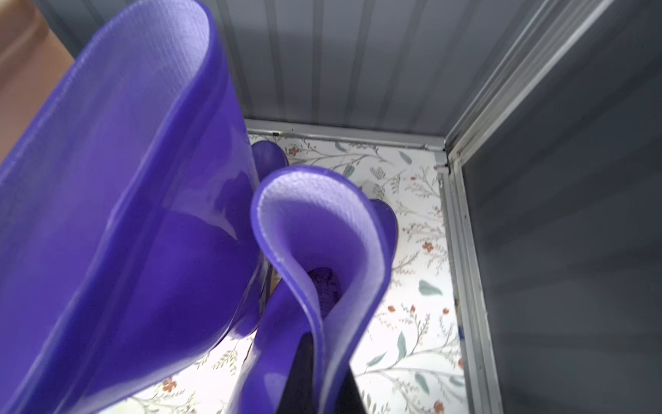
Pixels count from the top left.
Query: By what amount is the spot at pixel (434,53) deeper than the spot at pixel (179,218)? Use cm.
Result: Along the optical axis, the spot at pixel (434,53) is offset behind the spot at pixel (179,218) by 23.3 cm.
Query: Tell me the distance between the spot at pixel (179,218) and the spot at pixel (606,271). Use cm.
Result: The straight-line distance between the spot at pixel (179,218) and the spot at pixel (606,271) is 32.6 cm.
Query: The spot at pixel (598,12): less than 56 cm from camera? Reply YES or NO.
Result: YES
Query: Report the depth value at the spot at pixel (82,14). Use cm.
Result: Relative to the camera, the spot at pixel (82,14) sits at a depth of 30.8 cm.
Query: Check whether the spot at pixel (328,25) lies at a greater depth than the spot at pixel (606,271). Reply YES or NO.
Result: YES
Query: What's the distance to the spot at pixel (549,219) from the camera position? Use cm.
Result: The distance from the camera to the spot at pixel (549,219) is 28.7 cm.
